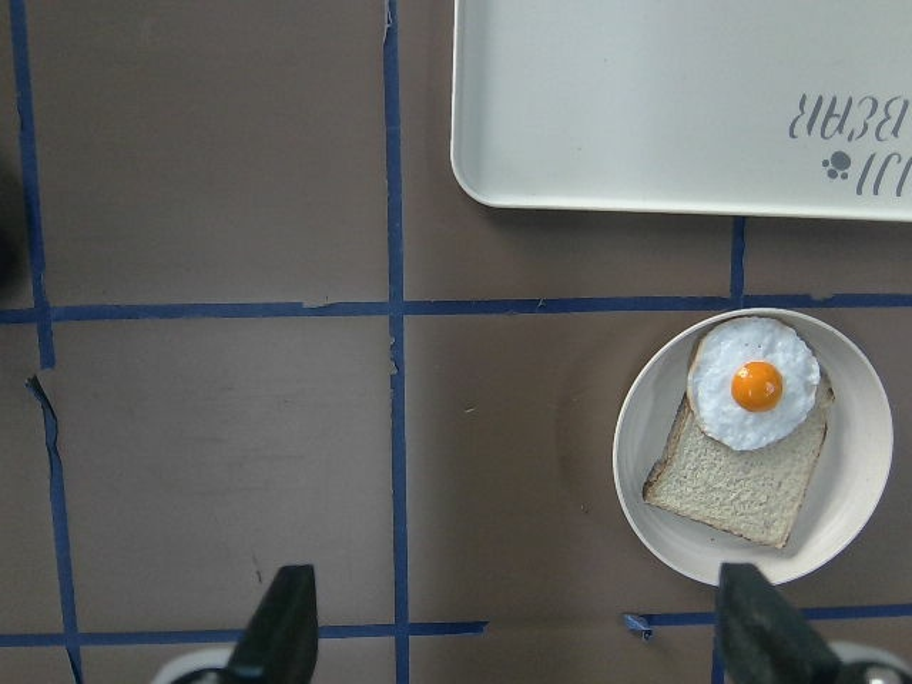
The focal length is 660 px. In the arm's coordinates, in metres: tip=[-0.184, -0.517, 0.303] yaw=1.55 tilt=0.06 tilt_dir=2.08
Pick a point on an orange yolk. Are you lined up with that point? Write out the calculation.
Orange yolk: pixel (758, 381)
Going straight down, the gripper lands at: (458, 390)
Offset right in the picture ≈ 0.198 m
Offset up in the picture ≈ 0.006 m
Picture right, in the arm's axes = (cos(yaw), sin(yaw)) = (cos(1.55), sin(1.55)) = (0.021, 1.000)
Picture up, in the arm's axes = (-sin(yaw), cos(yaw)) = (-1.000, 0.021)
Move = offset right × picture right + offset up × picture up = 0.198 × (0.021, 1.000) + 0.006 × (-1.000, 0.021) = (-0.002, 0.198) m
Target = tip + move = (-0.184, -0.517) + (-0.002, 0.198) = (-0.186, -0.319) m
Distance to move = √((-0.002)² + 0.198²) = 0.198 m
Lined up (within 0.02 m)? 0.198 ≥ 0.02, so no
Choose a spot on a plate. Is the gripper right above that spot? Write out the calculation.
Plate: pixel (847, 485)
Going straight down, the gripper lands at: (458, 390)
Offset right in the picture ≈ 0.278 m
Offset up in the picture ≈ -0.074 m
Picture right, in the arm's axes = (cos(yaw), sin(yaw)) = (cos(1.55), sin(1.55)) = (0.021, 1.000)
Picture up, in the arm's axes = (-sin(yaw), cos(yaw)) = (-1.000, 0.021)
Move = offset right × picture right + offset up × picture up = 0.278 × (0.021, 1.000) + (-0.074) × (-1.000, 0.021) = (0.080, 0.276) m
Target = tip + move = (-0.184, -0.517) + (0.080, 0.276) = (-0.104, -0.241) m
Distance to move = √(0.080² + 0.276²) = 0.287 m
Lined up (within 0.02 m)? 0.287 ≥ 0.02, so no
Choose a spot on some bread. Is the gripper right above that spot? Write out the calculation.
Bread: pixel (745, 495)
Going straight down, the gripper lands at: (458, 390)
Offset right in the picture ≈ 0.201 m
Offset up in the picture ≈ -0.078 m
Picture right, in the arm's axes = (cos(yaw), sin(yaw)) = (cos(1.55), sin(1.55)) = (0.021, 1.000)
Picture up, in the arm's axes = (-sin(yaw), cos(yaw)) = (-1.000, 0.021)
Move = offset right × picture right + offset up × picture up = 0.201 × (0.021, 1.000) + (-0.078) × (-1.000, 0.021) = (0.082, 0.199) m
Target = tip + move = (-0.184, -0.517) + (0.082, 0.199) = (-0.102, -0.318) m
Distance to move = √(0.082² + 0.199²) = 0.215 m
Lined up (within 0.02 m)? 0.215 ≥ 0.02, so no
